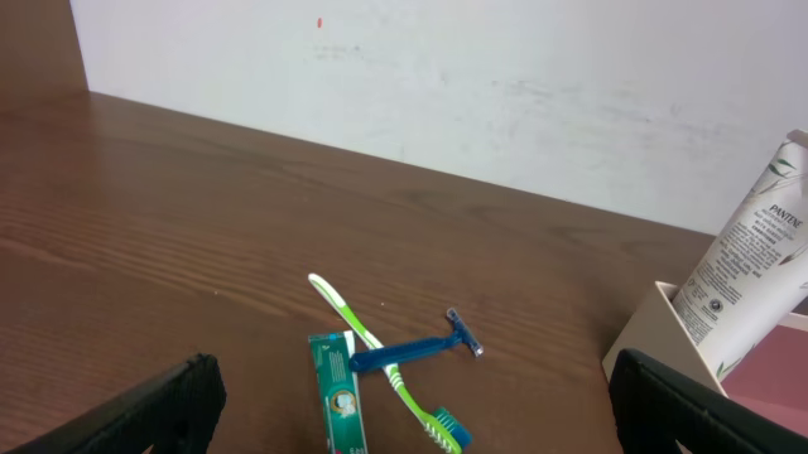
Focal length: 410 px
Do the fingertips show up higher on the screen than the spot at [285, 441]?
yes
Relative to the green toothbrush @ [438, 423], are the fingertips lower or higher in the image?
higher
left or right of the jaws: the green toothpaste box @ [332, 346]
left
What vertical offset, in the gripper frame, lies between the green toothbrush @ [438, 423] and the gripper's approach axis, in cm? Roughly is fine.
15 down
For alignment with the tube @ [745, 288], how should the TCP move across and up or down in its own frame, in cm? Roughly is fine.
20 right, 7 down
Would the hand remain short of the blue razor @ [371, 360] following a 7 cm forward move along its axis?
yes
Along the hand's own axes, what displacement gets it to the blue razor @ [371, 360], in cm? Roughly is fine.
2 left, 14 down, 15 forward
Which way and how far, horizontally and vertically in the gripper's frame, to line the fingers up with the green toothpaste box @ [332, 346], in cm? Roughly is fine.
5 left, 13 down
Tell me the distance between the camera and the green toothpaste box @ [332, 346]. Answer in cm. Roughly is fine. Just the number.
29
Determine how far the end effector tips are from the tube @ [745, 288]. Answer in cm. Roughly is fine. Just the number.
25
